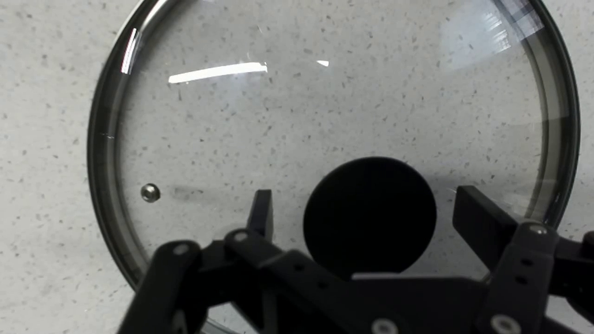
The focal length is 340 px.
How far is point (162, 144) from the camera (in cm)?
19.3
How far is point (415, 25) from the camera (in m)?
0.188
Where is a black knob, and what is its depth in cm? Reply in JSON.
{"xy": [371, 215], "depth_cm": 14.2}
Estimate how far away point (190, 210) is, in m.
0.205
